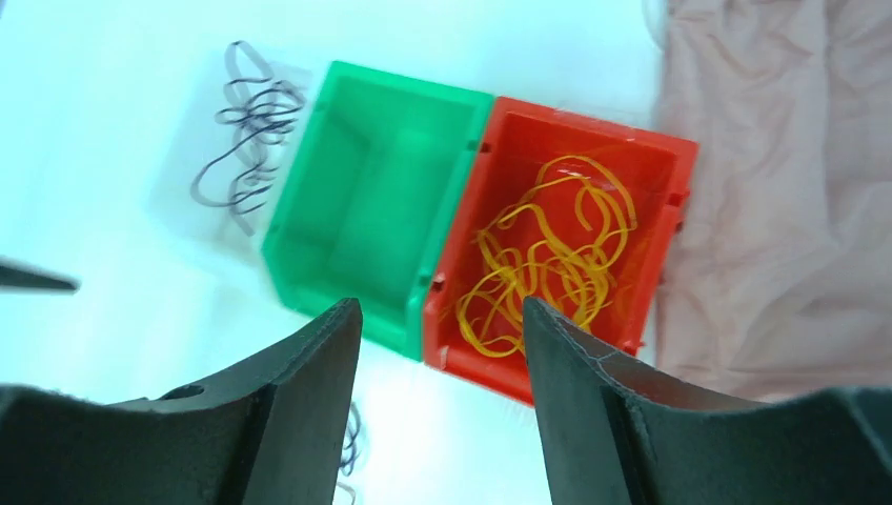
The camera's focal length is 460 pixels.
Question: gripper to the pink cloth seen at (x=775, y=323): go left or go right? Format: JSON
Answer: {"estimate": "right"}

Question: How far to the side of the end effector does the green tray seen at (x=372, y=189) lie? Answer in mm. Format: JSON Positive means left.
Answer: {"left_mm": 57}

Question: Is the green tray still farther away than 490 millimetres along the line the tool tip is pointing? Format: JSON
Answer: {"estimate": false}

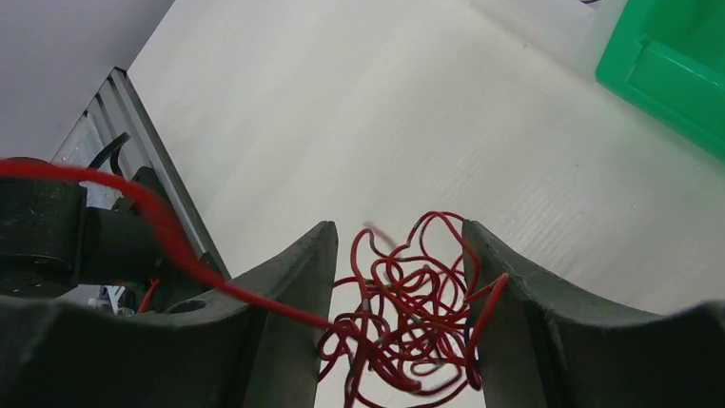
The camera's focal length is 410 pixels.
Question: gripper to the green tray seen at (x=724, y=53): go left or go right? Format: JSON
Answer: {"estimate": "right"}

Question: Is the green tray still farther away than 200 millimetres along the line the tool tip is pointing? Format: JSON
Answer: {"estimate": false}

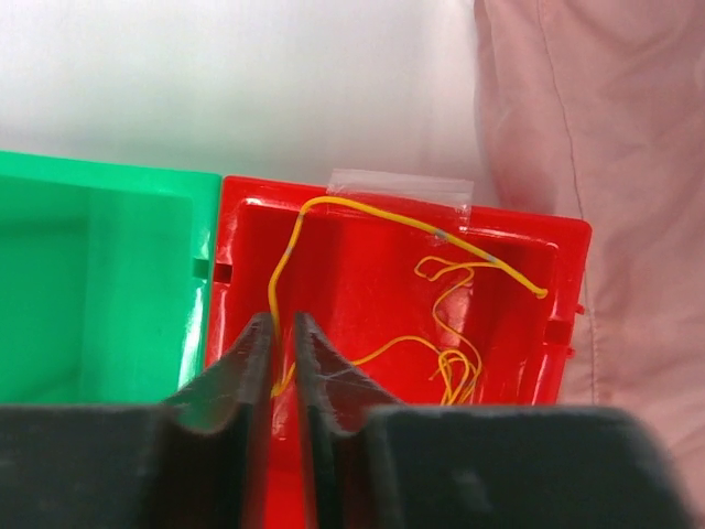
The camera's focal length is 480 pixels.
Question: gripper to the green tray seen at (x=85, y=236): go left or go right? Format: JSON
Answer: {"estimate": "left"}

Question: Is the green tray still farther away than 200 millimetres along the line the tool tip is pointing? Format: JSON
Answer: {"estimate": false}

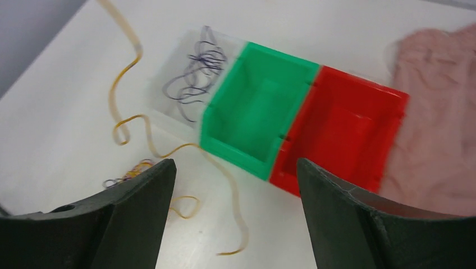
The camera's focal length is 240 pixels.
Question: gripper to the pink cloth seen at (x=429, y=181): go left or go right? Format: JSON
Answer: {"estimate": "right"}

Question: Is the pink cloth still farther away than 100 millimetres along the line the tool tip is pointing? Format: JSON
Answer: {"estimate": false}

